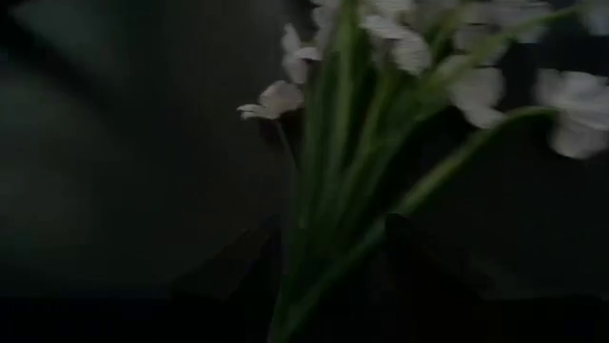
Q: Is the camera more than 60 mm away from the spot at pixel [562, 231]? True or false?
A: true
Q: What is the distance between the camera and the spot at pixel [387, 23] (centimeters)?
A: 15.0
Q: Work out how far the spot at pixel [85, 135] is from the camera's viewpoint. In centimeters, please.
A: 21.9
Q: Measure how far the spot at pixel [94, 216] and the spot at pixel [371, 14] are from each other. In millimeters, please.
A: 200
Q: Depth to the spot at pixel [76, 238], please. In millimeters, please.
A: 189
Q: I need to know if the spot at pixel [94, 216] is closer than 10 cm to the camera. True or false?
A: false
